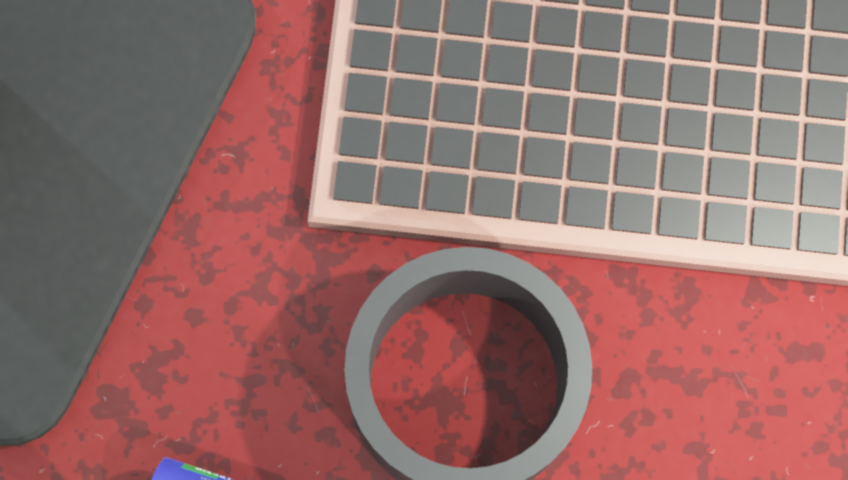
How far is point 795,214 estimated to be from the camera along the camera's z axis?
0.71m

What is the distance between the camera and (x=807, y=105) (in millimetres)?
723

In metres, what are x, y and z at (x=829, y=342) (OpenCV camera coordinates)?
(0.166, 0.042, 0.717)

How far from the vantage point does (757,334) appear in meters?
0.72

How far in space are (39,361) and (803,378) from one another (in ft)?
1.02

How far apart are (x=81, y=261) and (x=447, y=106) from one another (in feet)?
0.53

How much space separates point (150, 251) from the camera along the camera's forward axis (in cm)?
72.2

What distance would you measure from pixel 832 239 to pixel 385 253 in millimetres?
182

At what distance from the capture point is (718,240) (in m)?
0.71

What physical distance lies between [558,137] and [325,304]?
118 mm

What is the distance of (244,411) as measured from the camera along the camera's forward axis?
2.322 ft

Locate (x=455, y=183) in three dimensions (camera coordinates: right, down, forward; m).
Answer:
(0.013, -0.023, 0.712)

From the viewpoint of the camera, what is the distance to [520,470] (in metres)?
0.66

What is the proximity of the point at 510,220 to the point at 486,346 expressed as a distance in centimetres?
5.3

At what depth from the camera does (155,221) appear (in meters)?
0.71

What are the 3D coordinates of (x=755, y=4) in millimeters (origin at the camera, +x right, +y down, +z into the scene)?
(139, -98, 730)

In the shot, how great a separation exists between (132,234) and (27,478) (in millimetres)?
106

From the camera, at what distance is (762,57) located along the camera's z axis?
0.73 meters
